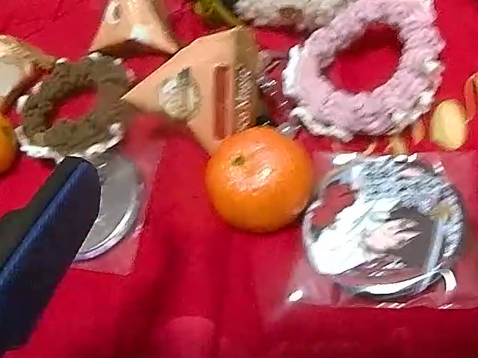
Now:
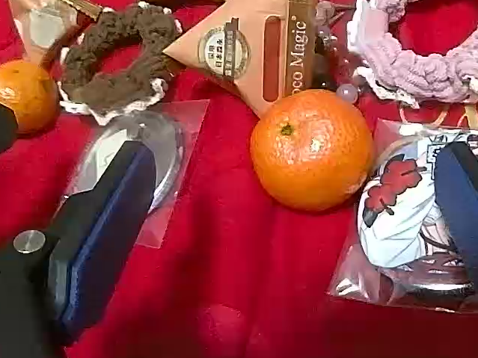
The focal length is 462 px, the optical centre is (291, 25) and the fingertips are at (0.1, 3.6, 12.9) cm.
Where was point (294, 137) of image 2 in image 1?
[245, 167]
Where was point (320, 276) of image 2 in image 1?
[276, 287]
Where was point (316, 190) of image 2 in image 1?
[265, 213]
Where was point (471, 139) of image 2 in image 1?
[396, 163]
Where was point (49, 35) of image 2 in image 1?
[6, 84]
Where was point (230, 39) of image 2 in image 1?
[183, 86]
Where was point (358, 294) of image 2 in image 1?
[311, 299]
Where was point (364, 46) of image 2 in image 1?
[299, 89]
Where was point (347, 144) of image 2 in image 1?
[290, 172]
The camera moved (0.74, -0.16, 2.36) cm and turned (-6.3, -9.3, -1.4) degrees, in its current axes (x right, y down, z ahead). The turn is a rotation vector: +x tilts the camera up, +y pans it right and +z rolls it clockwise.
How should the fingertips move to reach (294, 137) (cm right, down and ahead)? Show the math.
In image 1: (245, 167)
Lens distortion: too large to triangulate
Estimated depth ≈ 13.4 cm
Right of the camera = (x - centre x) × depth / focal length = (294 - 291) × 13.4 / 462 = 0.1 cm
Down from the camera = (y - centre y) × depth / focal length = (137 - 25) × 13.4 / 462 = 3.2 cm
Offset = (right, down, depth) - fingertips = (0.1, 3.2, 13.4) - (0.1, 3.6, 12.9) = (0.0, -0.4, 0.5) cm
Between the fingers? maybe
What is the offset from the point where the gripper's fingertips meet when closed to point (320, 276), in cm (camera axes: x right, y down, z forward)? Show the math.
In image 1: (276, 287)
Lens distortion: too large to triangulate
Estimated depth ≈ 12.0 cm
Right of the camera ≈ 0.9 cm
Down from the camera ≈ 7.3 cm
Offset = (right, down, depth) - fingertips = (0.9, 7.3, 12.0) - (0.1, 3.6, 12.9) = (0.8, 3.7, -0.9) cm
Between the fingers? no
